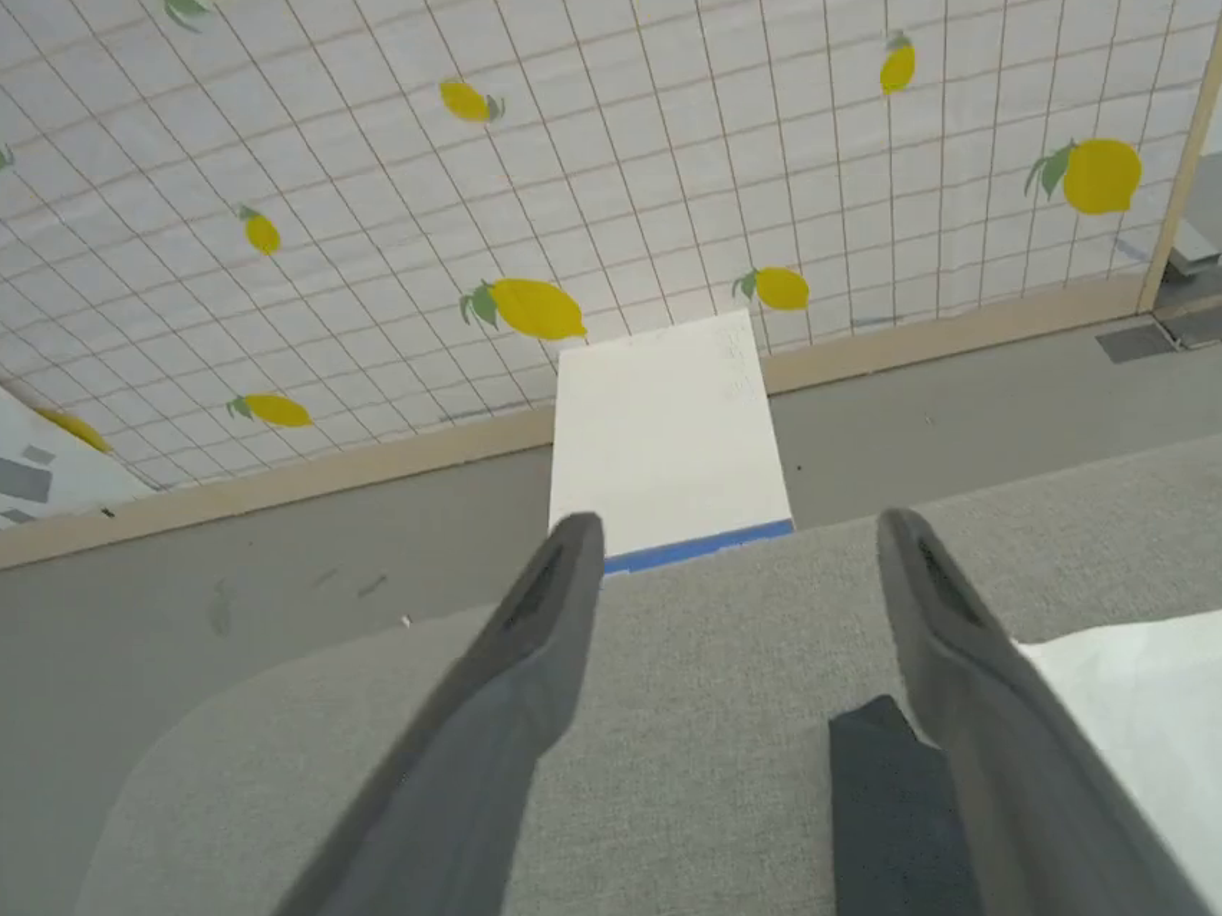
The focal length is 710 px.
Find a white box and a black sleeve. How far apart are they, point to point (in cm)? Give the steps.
White box: pixel (669, 422), depth: about 71.2 cm
Black sleeve: pixel (893, 854), depth: about 23.2 cm
Difference across the image: about 21.2 cm
Depth difference = 71.2 - 23.2 = 48.0 cm
Straight-line distance = sqrt(difference across the image^2 + depth difference^2) = sqrt(21.2^2 + 48.0^2) = 52.5 cm
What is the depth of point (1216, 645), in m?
0.26
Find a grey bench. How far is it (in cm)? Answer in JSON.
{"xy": [691, 796], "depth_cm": 26.9}
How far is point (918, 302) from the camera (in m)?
0.81
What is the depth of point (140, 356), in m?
0.75
